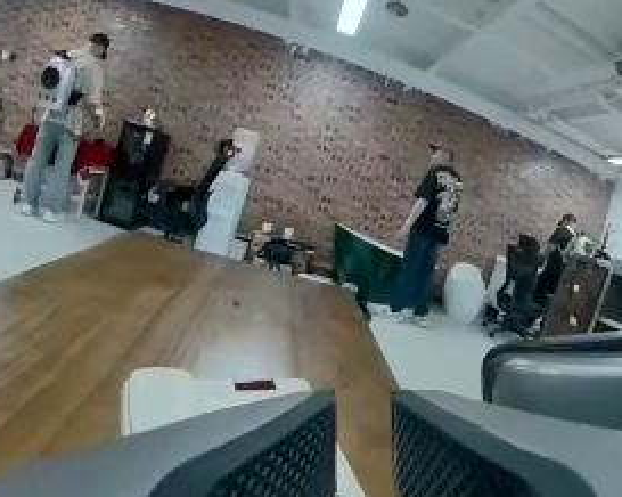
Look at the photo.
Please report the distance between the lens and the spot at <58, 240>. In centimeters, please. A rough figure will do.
Maybe 241 cm.
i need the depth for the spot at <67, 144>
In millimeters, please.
Looks like 2569 mm.
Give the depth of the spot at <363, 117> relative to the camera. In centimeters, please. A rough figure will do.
Around 356 cm.
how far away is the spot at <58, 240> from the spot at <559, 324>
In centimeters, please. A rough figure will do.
It comes to 339 cm.
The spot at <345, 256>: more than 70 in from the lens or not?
yes
